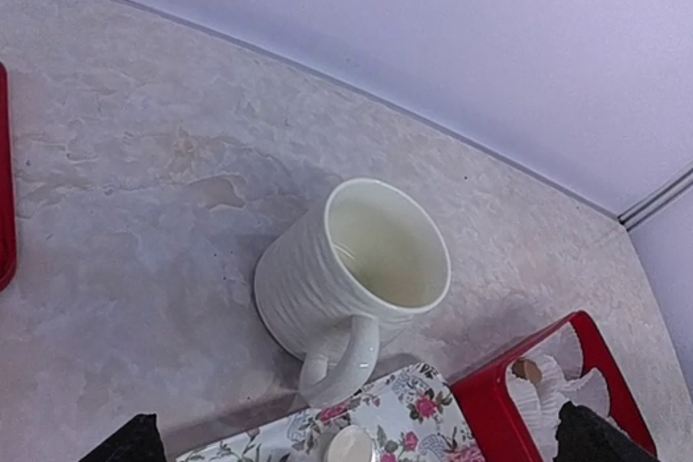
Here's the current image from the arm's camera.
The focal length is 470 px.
**Question:** For a narrow frame that holds only half the photo, right or left, which half should go in so the part of the red box located at [493, 416] is included?
**Answer:** right

**Question:** To push the red box located at [493, 416] off the nearer of the photo's left and right edges, which side of it do I poke, right or left?
**Answer:** left

